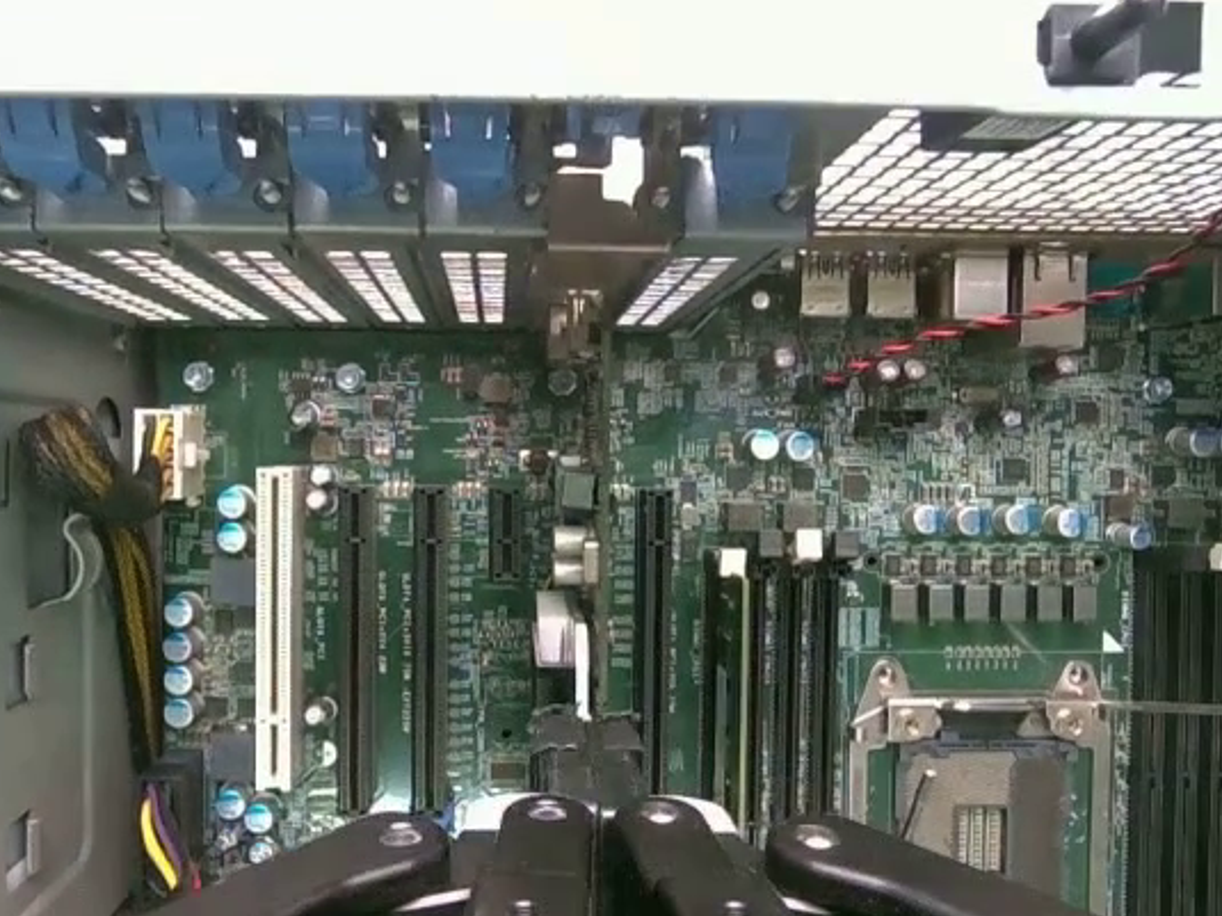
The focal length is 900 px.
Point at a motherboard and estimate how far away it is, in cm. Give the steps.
Pixel: (807, 544)
Edges: (165, 551), (1142, 593)
Size in pixels = √((1142 − 165)² + (593 − 551)²) = 978 px
Real size ≈ 27.7 cm
Depth = focal length × real size / size in pixels = 900 × 27.7 / 978 = 25.5 cm
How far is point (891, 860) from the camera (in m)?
0.097
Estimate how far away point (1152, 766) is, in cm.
25.5
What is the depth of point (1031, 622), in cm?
25.5
